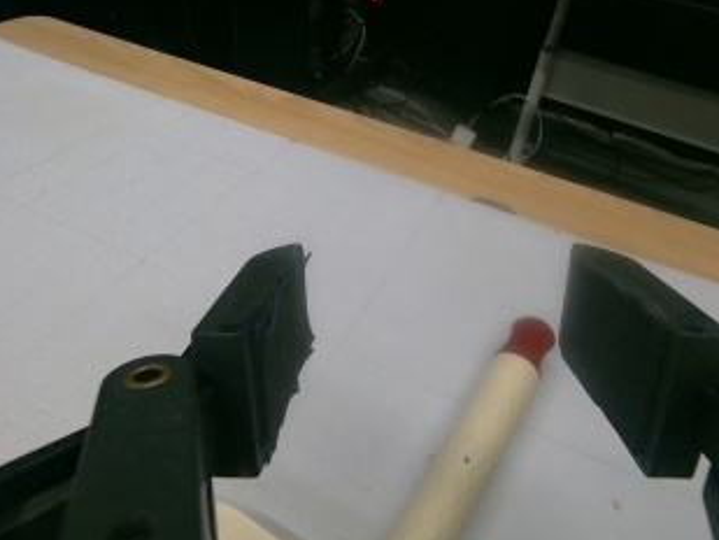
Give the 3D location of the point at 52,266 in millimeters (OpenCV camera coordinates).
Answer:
(-160, -2, 275)

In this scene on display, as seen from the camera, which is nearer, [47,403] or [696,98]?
[47,403]

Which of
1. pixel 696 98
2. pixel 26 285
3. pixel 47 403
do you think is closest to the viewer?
pixel 47 403

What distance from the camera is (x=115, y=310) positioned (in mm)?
256

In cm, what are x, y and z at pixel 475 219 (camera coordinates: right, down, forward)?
(7.6, -3.3, 32.4)

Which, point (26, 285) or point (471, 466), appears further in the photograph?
point (26, 285)

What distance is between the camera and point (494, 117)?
1.676m

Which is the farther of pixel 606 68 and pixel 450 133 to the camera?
pixel 450 133

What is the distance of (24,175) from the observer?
1.084 feet

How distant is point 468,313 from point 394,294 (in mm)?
41

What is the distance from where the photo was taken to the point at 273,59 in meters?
1.513

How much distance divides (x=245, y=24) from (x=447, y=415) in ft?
4.757

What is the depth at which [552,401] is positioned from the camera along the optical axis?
23.0 cm

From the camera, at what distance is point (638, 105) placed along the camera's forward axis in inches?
54.28

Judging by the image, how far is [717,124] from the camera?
1.300 meters

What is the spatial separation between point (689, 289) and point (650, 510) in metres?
0.148

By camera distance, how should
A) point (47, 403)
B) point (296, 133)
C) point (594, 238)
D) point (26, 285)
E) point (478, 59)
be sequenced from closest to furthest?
point (47, 403) < point (26, 285) < point (594, 238) < point (296, 133) < point (478, 59)

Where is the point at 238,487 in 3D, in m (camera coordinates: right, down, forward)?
(-0.046, 0.083, 0.197)

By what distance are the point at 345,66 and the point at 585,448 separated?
5.824ft

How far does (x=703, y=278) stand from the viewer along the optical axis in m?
0.295

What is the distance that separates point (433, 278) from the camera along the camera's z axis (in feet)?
0.934

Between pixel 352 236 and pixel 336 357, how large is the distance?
0.292ft

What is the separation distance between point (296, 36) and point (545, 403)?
1489mm
